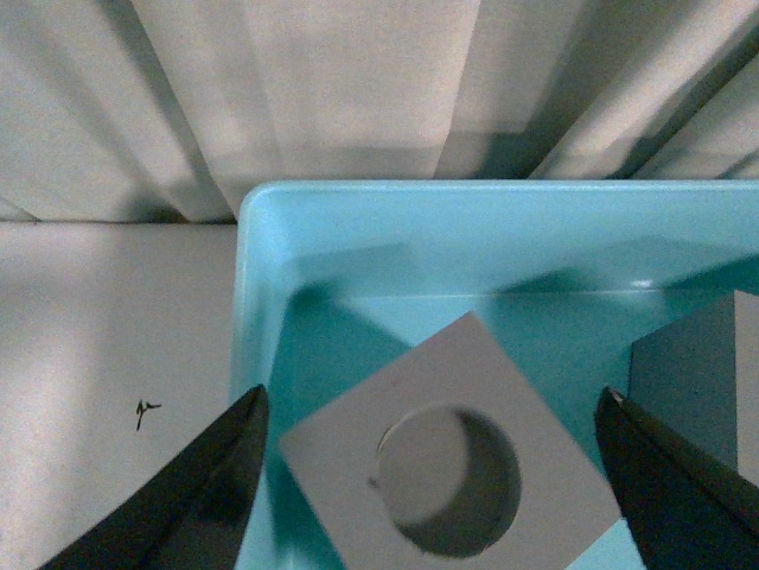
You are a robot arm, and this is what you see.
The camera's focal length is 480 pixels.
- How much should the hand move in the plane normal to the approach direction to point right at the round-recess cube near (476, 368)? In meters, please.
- 0.029 m to the right and 0.047 m down
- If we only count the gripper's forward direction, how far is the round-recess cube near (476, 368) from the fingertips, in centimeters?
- 6.6 cm
